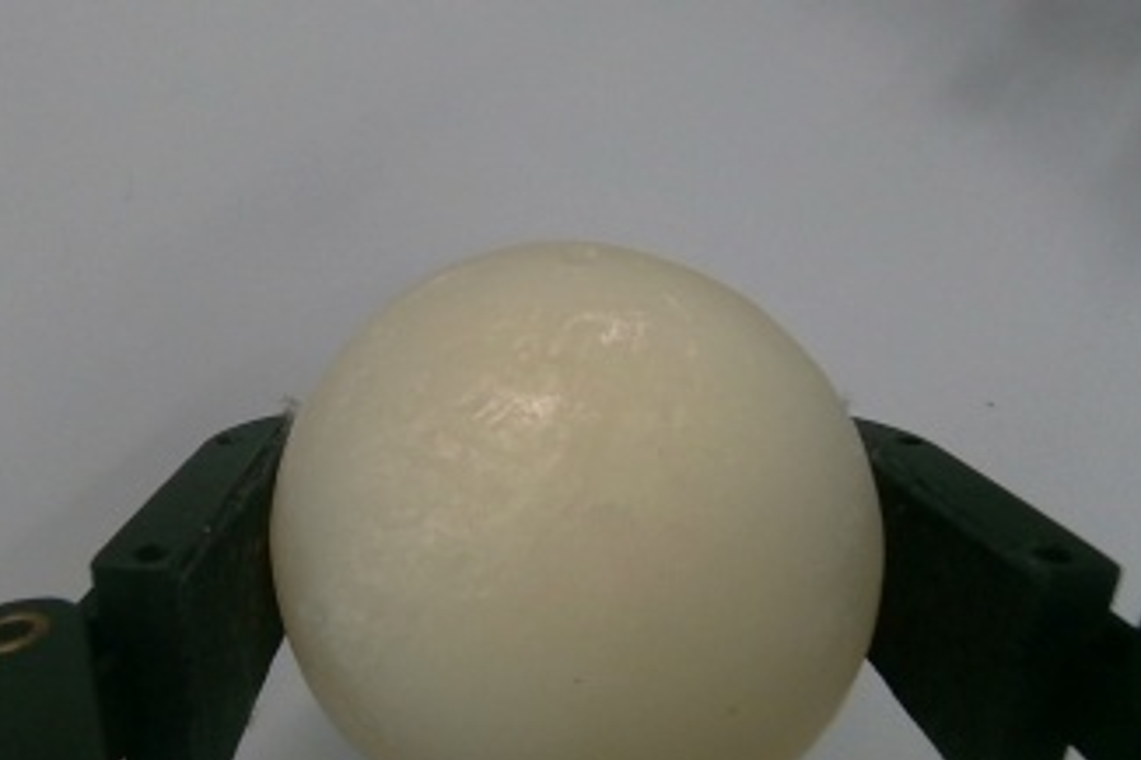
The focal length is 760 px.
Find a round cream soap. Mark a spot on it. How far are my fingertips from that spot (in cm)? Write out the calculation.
Where the fingertips would meet: pixel (541, 471), depth ≈ 11.4 cm
Round cream soap: pixel (575, 534), depth ≈ 6.7 cm
Forward = object depth - fingertip depth = 6.7 - 11.4 = -4.7 cm
Right of the fingertips ≈ -0.1 cm
Down from the fingertips ≈ 0.3 cm
Distance = √(forward² + right² + down²) = √((-4.7)² + (-0.1)² + 0.3²) = 4.7 cm
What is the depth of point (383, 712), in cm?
7.0
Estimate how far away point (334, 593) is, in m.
0.07
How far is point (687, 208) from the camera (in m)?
0.20
